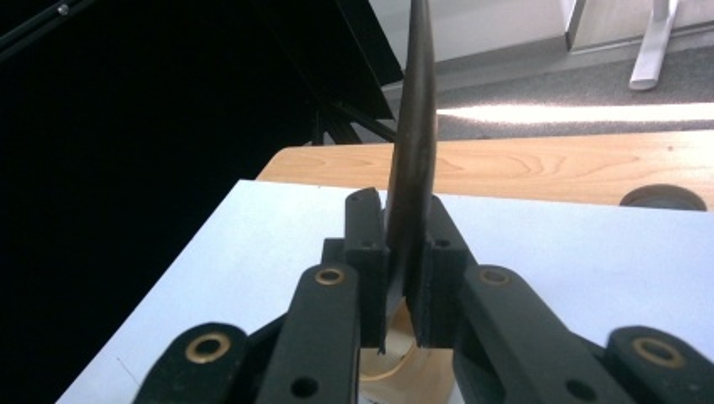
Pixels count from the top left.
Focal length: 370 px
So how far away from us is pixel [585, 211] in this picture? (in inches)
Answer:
11 inches
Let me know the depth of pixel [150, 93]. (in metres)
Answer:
1.09 metres
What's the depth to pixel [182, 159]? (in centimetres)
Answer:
118 centimetres
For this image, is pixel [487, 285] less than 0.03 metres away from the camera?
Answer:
nope
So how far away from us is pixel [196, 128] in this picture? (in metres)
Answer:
1.20 metres
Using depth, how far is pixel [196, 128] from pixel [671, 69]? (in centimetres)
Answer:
155 centimetres
